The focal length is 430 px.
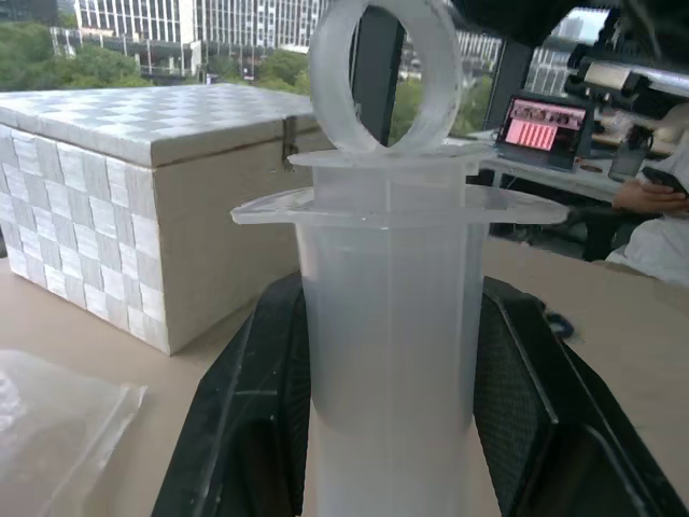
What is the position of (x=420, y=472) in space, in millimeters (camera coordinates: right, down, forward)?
(15, 43, 84)

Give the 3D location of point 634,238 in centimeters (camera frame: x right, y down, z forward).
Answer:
(65.3, -4.7, 94.3)

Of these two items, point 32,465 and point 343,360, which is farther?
point 32,465

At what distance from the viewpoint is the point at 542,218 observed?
0.074 metres

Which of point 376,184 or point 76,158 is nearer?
point 376,184

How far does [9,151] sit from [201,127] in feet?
0.597

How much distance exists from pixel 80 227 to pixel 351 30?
1.156ft

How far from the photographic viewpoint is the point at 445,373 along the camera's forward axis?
7.9 centimetres

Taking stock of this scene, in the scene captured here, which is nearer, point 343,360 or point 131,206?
point 343,360

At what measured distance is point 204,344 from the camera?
1.209 feet

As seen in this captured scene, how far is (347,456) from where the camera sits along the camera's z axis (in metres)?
0.087

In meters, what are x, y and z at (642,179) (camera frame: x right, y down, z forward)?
(0.673, -0.181, 0.946)

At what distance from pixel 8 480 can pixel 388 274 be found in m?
0.249

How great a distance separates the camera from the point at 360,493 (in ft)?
0.287

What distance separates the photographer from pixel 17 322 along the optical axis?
1.179ft

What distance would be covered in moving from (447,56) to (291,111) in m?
0.383

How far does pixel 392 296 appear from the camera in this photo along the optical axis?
74 millimetres

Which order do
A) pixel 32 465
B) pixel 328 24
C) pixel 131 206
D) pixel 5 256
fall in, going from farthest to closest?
pixel 5 256
pixel 131 206
pixel 32 465
pixel 328 24

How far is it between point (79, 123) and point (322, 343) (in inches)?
12.16

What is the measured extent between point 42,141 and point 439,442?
14.85 inches

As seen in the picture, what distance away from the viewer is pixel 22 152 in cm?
34.8

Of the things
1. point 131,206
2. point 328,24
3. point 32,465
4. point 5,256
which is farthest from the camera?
point 5,256

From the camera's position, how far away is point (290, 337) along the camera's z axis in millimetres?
70
